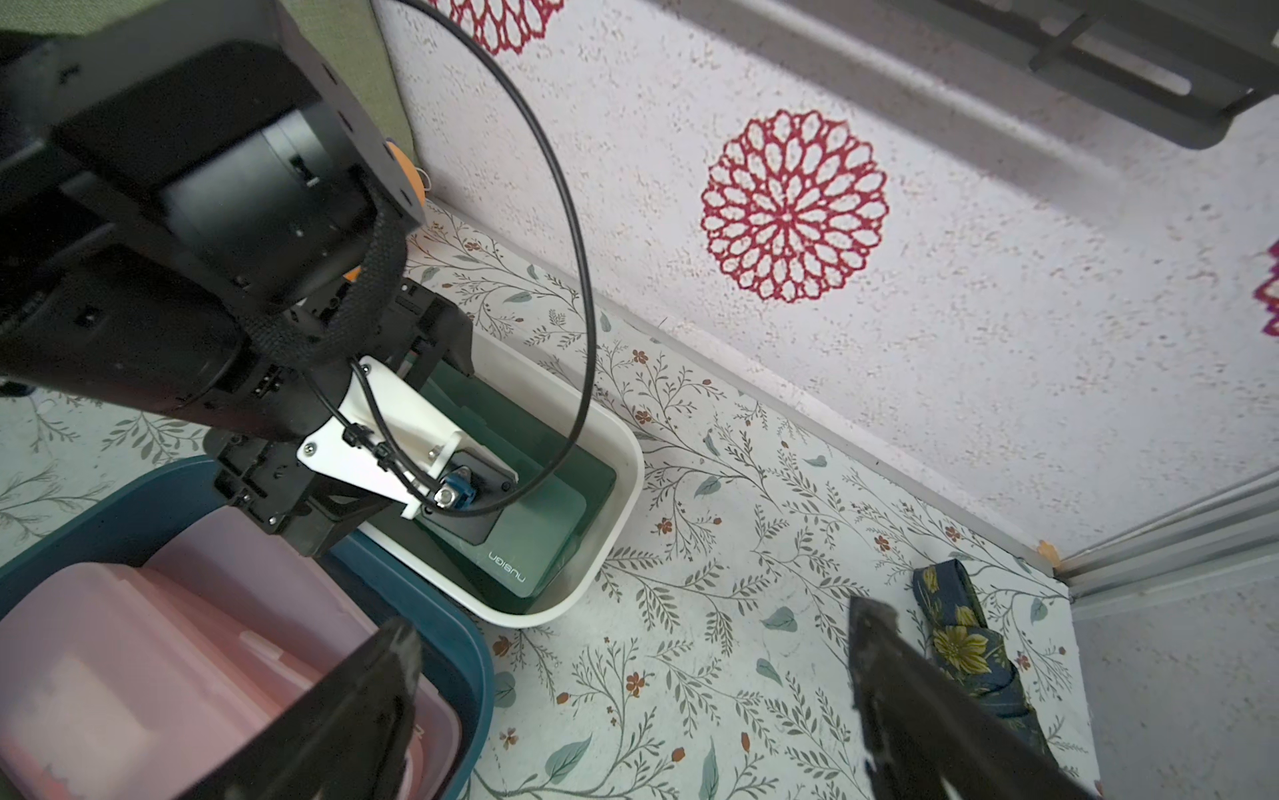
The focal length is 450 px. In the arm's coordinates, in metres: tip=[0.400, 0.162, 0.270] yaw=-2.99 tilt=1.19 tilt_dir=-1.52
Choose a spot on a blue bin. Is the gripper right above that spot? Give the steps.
Blue bin: at (148, 512)
Going straight down, the gripper lands at: (542, 751)
Error right in the picture ≈ -0.251 m
Error up in the picture ≈ 0.097 m
Picture right, in the arm's axes = (cos(yaw), sin(yaw)) = (cos(-2.99), sin(-2.99)) = (-0.989, -0.151)
Picture up, in the arm's axes = (-sin(yaw), cos(yaw)) = (0.151, -0.989)
Move = error right * picture right + error up * picture up = -0.251 * (-0.989, -0.151) + 0.097 * (0.151, -0.989) = (0.263, -0.058) m
Goal = tip + move = (0.400, 0.162) + (0.263, -0.058) = (0.663, 0.104) m
Distance to move = sqrt(0.263^2 + (-0.058)^2) = 0.269 m
Lined up (within 0.02 m)? 0.269 >= 0.02, so no
